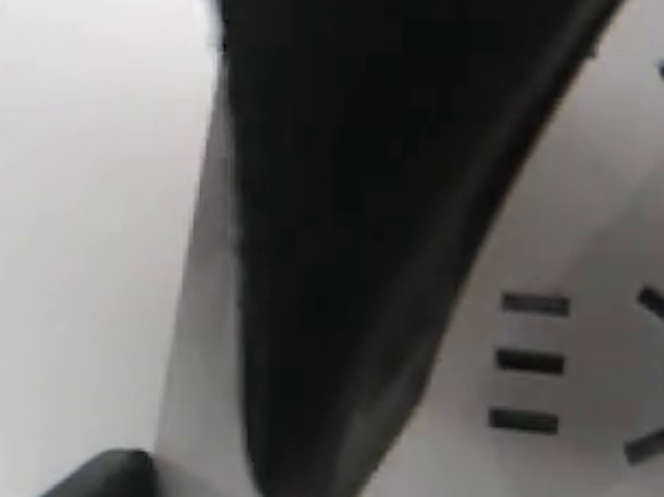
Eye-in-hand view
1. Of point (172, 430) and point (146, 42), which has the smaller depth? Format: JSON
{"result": "point (172, 430)"}
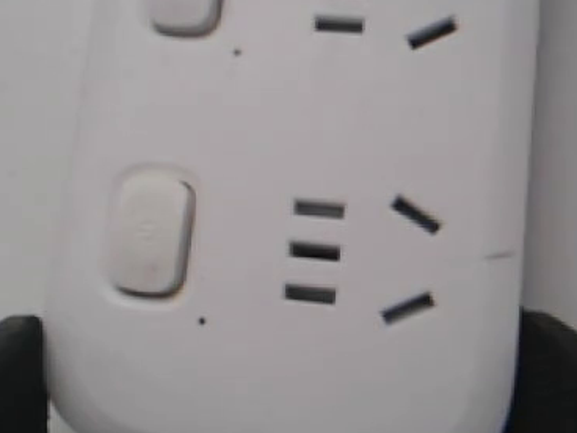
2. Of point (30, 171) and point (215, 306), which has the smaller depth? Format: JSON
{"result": "point (215, 306)"}
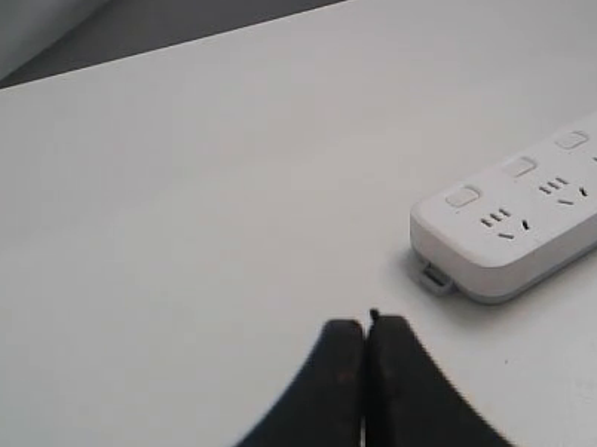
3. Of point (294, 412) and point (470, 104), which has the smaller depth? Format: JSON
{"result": "point (294, 412)"}
